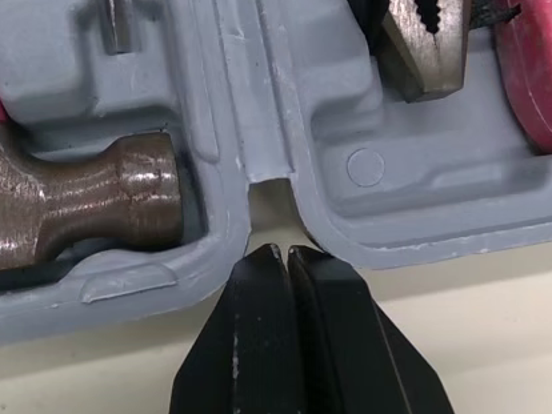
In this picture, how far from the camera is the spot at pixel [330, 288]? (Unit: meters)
0.080 m.
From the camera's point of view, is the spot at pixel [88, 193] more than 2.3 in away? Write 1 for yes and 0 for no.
1
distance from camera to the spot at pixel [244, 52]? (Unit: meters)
0.097 m.
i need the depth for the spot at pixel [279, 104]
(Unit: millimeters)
98 mm.
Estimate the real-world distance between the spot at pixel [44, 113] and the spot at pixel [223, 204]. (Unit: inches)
1.5 in.
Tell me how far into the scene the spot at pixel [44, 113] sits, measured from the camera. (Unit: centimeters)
9.4 cm.
